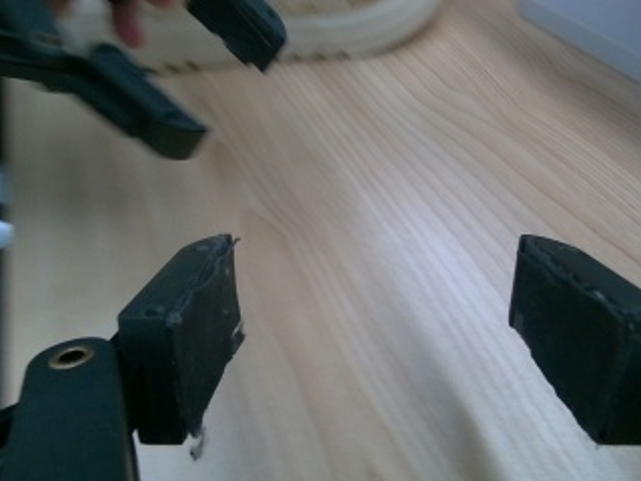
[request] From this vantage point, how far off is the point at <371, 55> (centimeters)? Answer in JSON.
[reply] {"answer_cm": 26.4}
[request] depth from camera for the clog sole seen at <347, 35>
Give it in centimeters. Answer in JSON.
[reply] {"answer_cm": 27.9}
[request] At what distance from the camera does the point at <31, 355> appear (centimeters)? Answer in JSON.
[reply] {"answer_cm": 20.0}
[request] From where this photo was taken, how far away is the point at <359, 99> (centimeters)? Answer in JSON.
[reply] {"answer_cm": 24.5}
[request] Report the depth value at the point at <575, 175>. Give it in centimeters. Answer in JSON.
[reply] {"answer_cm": 18.8}
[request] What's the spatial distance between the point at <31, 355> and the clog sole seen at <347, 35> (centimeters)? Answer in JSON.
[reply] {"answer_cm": 24.9}
